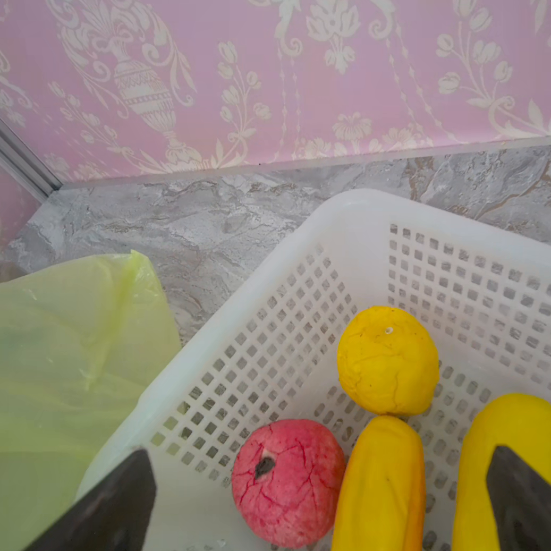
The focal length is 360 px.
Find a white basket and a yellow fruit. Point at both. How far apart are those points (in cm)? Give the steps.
White basket: at (543, 323), depth: about 23.4 cm
Yellow fruit: at (387, 356), depth: about 22.9 cm
Offset in the image plane: about 10.5 cm
Depth offset = 23.4 - 22.9 = 0.5 cm
Total distance = sqrt(offset in the image plane^2 + depth offset^2) = sqrt(10.5^2 + 0.5^2) = 10.5 cm
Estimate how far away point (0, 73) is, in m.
0.528
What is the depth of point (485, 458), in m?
0.199
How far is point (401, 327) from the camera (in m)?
0.239
